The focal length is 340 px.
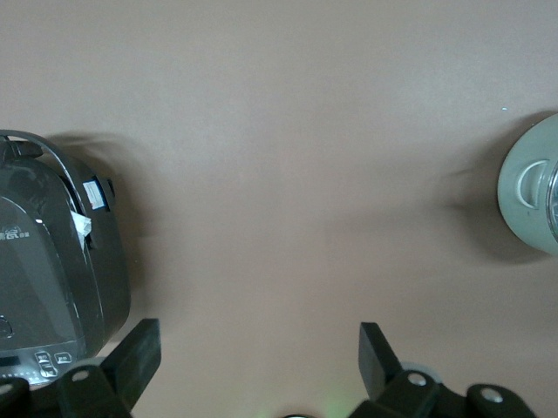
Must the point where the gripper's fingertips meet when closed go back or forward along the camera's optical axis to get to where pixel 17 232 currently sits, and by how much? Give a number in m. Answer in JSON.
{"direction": "forward", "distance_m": 0.294}

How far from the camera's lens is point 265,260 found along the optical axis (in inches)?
25.47

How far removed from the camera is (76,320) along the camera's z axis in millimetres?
489

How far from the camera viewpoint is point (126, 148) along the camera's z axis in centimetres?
61.1

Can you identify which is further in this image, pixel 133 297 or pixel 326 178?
pixel 133 297

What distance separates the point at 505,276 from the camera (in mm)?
644

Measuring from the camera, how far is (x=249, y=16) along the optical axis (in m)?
0.564

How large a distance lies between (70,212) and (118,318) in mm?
207

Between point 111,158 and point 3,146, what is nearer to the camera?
point 3,146

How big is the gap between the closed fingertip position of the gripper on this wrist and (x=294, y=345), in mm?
558

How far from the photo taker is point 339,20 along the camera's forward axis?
56.2cm

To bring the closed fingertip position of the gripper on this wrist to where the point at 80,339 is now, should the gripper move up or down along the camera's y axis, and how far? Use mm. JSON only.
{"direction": "down", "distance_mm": 125}

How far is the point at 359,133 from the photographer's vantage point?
0.597m

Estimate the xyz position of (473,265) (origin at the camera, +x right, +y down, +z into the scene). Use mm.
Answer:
(367, 100, 641)

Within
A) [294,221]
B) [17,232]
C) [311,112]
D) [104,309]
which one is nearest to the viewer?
[17,232]

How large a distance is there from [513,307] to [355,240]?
1.130ft

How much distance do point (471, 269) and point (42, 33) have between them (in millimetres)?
881

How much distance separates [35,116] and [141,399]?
602 millimetres

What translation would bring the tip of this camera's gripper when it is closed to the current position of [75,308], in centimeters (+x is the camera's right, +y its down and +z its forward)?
(-28.8, 7.7, 32.1)

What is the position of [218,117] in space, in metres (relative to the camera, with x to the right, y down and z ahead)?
(-0.112, -0.169, 0.596)

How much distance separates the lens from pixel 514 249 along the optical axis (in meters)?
0.633

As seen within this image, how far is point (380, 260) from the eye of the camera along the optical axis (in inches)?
25.30

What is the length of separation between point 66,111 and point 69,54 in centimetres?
9.6

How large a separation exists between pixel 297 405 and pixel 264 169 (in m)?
0.500

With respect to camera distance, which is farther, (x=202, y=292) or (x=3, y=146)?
(x=202, y=292)

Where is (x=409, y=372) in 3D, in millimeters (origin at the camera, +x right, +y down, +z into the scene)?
(44, 55, 115)

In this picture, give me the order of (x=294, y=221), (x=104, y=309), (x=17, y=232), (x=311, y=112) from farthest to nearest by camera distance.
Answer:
(x=294, y=221)
(x=311, y=112)
(x=104, y=309)
(x=17, y=232)
